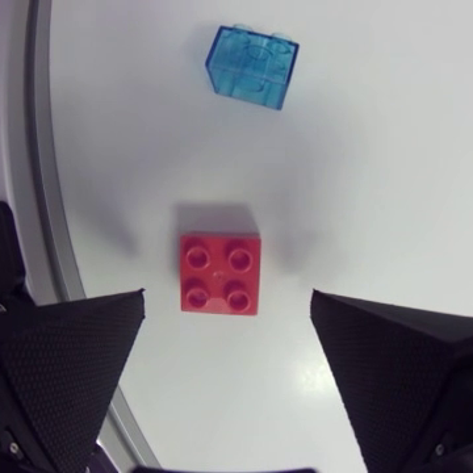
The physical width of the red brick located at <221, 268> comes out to 3.2 centimetres.
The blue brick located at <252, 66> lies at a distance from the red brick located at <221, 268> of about 7.8 centimetres.
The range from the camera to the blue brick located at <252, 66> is 9.8 centimetres.
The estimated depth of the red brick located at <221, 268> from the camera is 11.5 centimetres.
